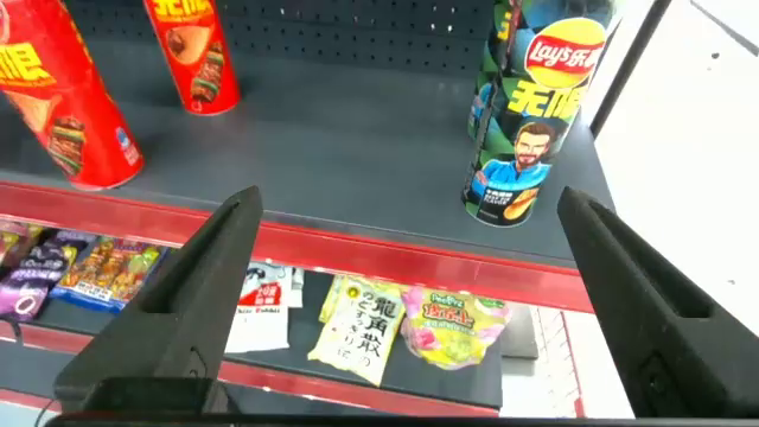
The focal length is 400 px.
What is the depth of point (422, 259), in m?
0.338
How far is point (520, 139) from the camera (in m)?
0.282
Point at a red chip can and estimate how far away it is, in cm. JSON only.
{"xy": [185, 21], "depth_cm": 38.4}
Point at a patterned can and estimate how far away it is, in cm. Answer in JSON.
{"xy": [543, 48], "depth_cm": 23.5}
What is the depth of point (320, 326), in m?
0.713
